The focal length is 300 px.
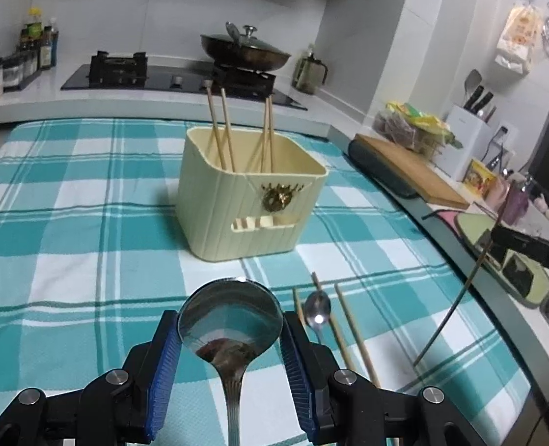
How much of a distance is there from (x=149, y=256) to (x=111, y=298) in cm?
7.7

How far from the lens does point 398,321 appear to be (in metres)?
0.381

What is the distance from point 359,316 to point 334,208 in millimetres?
253

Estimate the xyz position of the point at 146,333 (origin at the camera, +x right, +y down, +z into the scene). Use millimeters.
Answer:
(-120, 105, 257)

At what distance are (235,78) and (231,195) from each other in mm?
783

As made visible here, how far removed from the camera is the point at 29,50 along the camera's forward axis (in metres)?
0.626

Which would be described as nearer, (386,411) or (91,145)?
(386,411)

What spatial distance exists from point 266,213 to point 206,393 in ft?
0.676

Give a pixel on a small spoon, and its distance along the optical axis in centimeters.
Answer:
(317, 310), 33.1 centimeters

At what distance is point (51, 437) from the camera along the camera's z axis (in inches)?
1.79

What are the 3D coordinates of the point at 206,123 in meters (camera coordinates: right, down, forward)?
(-0.166, -0.256, 0.728)

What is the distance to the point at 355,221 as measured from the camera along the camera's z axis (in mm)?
557

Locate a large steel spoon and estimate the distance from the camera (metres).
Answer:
(232, 327), 0.105 metres

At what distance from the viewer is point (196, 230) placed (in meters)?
0.347

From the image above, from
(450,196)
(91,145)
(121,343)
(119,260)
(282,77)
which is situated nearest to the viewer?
(121,343)

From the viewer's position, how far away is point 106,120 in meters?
0.592

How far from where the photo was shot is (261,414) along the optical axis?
0.229 metres

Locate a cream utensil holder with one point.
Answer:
(251, 207)

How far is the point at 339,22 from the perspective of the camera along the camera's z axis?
1.112m

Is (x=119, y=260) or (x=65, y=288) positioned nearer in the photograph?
(x=65, y=288)
